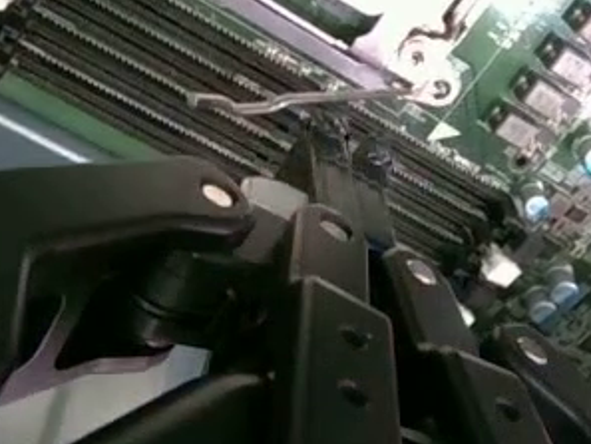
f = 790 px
Estimate the camera's range to the surface at (x=90, y=359). Report lengths in m. Tell me briefly.
=> Maybe 0.103 meters.
Estimate the camera's range to the surface at (x=257, y=351). Report lengths in m. Tell me briefly.
=> Maybe 0.100 meters.
Estimate the camera's range to the surface at (x=349, y=251). Report lengths in m. Tell me briefly.
=> Maybe 0.115 meters.
Estimate the camera's range to the surface at (x=428, y=56). Report lengths in m. Tell me briefly.
=> Maybe 0.193 meters.
Estimate the camera's range to the surface at (x=584, y=70). Report lengths in m. Tell me briefly.
=> Maybe 0.195 meters.
